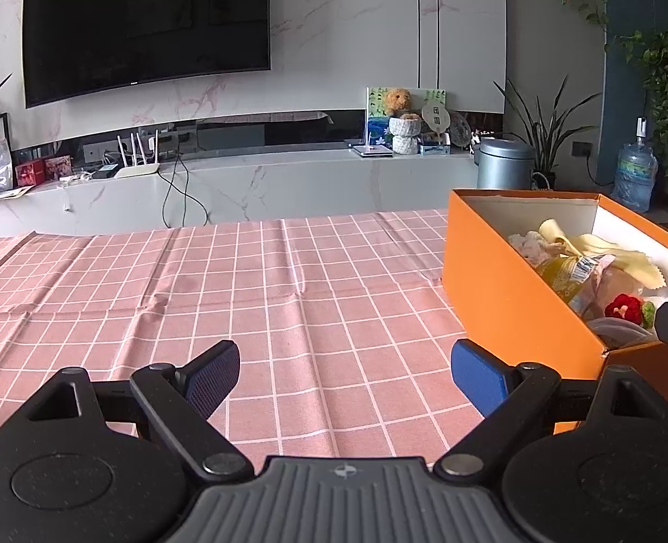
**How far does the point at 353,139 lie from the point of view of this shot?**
~5.9 feet.

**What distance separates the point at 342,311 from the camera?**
~1.3 feet.

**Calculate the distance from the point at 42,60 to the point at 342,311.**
~6.2 feet.

